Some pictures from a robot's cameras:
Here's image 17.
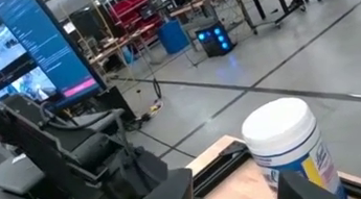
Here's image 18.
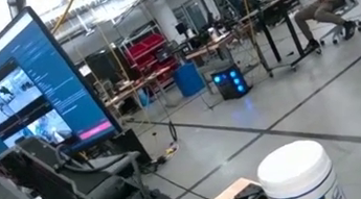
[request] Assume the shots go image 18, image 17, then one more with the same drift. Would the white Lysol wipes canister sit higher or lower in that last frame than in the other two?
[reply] higher
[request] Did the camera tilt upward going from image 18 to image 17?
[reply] no
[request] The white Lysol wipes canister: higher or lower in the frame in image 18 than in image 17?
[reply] lower
